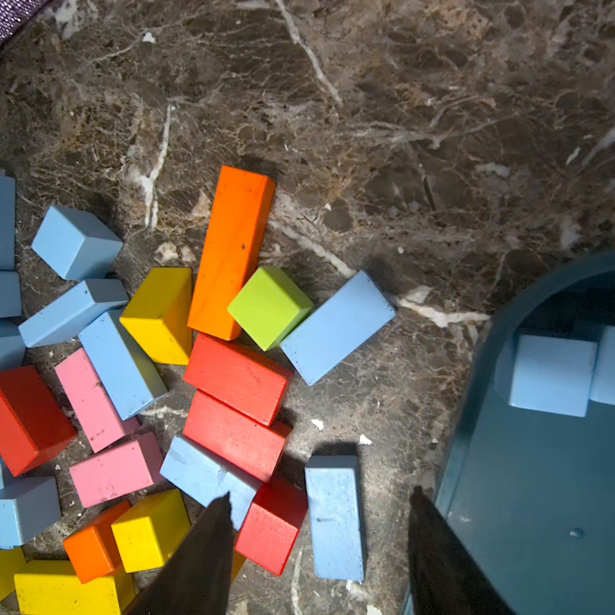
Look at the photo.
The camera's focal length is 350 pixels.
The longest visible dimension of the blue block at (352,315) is 6 cm.
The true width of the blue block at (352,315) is 3 cm.
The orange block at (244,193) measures 3 cm across.
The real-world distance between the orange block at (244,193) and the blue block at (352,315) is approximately 9 cm.
